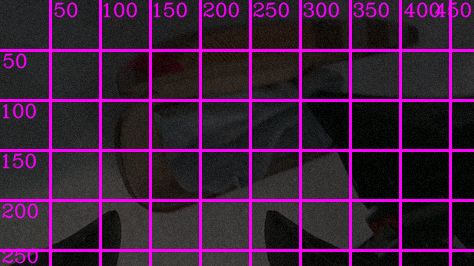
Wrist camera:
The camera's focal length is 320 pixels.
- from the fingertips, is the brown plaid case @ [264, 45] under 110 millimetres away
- yes
